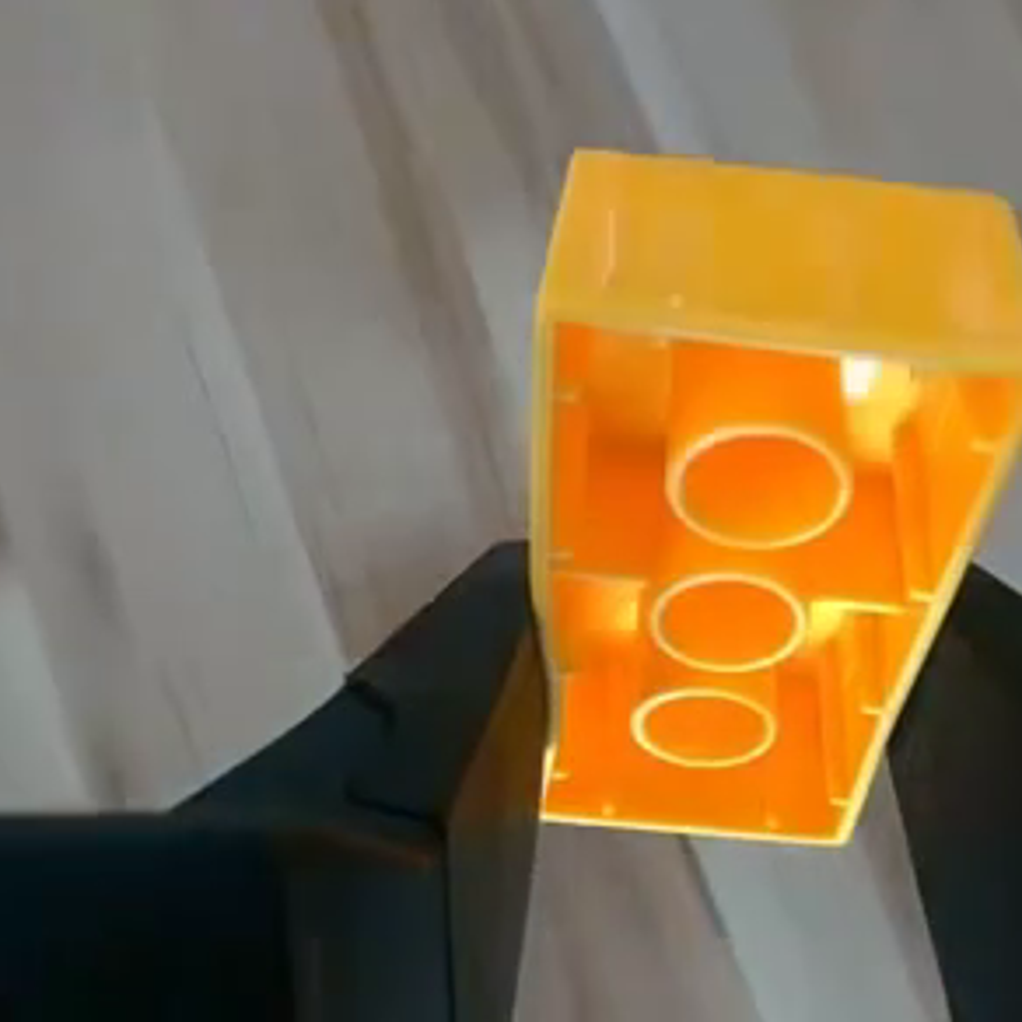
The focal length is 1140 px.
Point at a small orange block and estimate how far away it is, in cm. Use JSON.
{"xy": [792, 355], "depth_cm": 7.6}
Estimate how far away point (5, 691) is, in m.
0.174
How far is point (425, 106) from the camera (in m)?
0.211
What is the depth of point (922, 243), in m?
0.076
